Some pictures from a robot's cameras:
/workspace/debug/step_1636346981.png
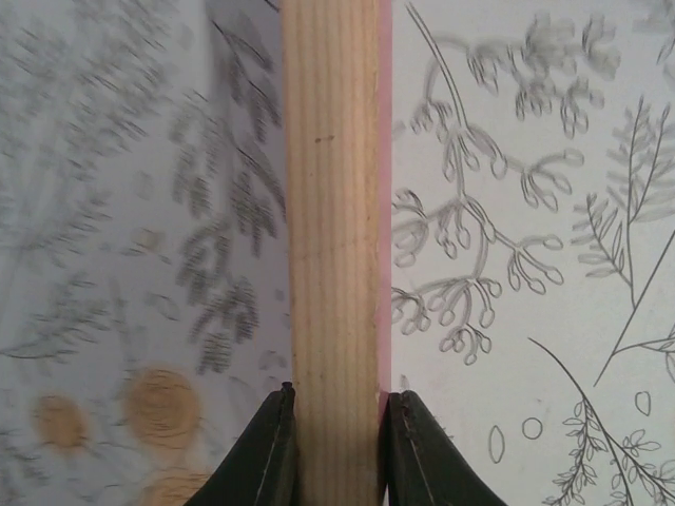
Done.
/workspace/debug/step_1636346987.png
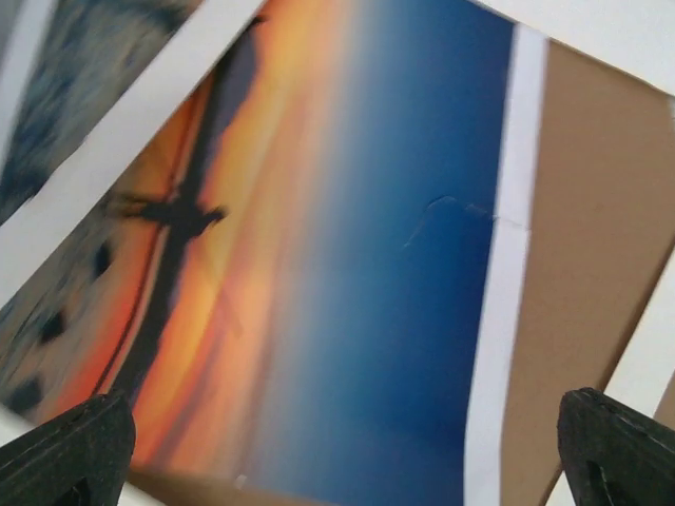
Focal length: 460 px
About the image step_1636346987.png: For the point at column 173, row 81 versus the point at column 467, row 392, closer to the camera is the point at column 467, row 392.
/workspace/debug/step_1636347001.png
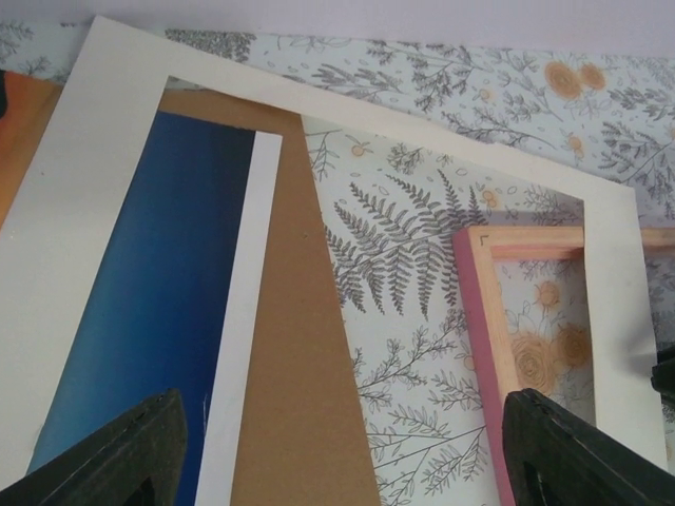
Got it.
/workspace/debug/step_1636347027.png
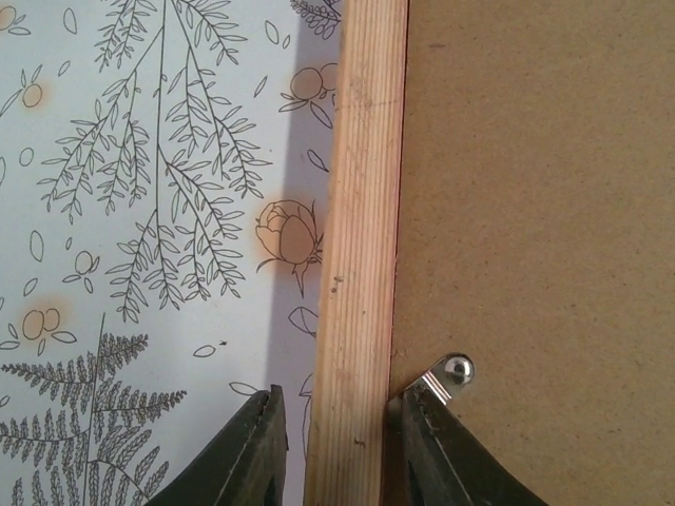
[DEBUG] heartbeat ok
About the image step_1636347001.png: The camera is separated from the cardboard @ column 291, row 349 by 25.7 cm.
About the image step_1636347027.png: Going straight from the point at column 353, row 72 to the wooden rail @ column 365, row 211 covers 3.5 cm.
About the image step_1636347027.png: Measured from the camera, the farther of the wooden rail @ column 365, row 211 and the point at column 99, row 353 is the point at column 99, row 353.
